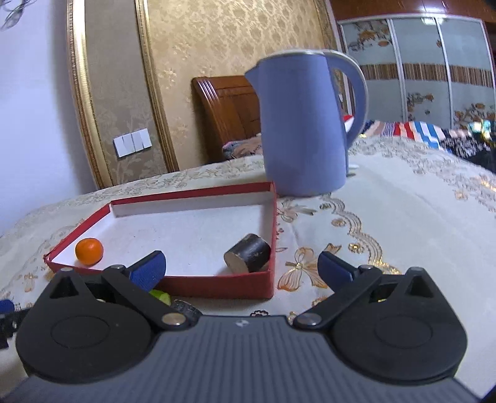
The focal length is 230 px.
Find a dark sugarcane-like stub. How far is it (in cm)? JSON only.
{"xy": [247, 256], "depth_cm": 20.4}
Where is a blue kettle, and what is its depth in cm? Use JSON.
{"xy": [305, 124], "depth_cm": 32.8}
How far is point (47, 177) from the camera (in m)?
0.752
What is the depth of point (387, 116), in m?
2.732
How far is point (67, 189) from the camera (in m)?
0.830
